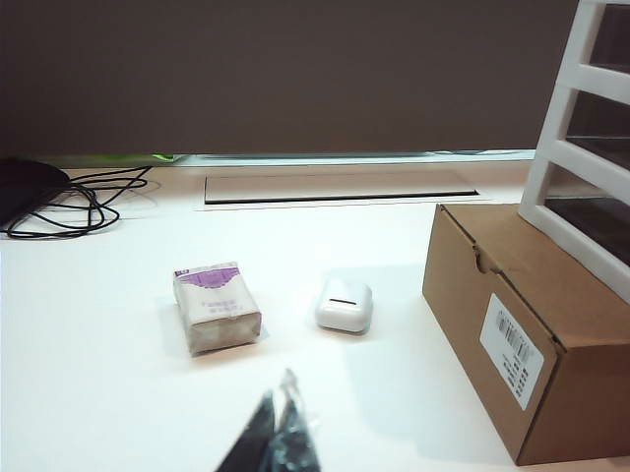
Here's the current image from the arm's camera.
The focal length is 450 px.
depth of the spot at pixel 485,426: 28.2 centimetres
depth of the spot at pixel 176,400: 28.9 centimetres
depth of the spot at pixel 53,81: 55.9 centimetres
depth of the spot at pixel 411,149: 69.3 centimetres
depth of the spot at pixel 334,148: 66.8 centimetres
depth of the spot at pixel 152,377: 30.5 centimetres
